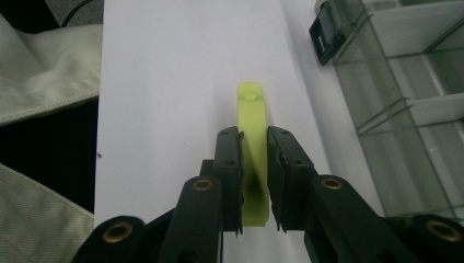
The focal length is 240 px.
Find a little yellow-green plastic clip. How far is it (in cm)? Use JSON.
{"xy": [252, 123], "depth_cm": 9.4}
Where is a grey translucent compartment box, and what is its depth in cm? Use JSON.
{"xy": [398, 59], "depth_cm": 15.5}
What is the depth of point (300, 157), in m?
0.076
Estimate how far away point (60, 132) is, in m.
0.167
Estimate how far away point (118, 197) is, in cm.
12.6
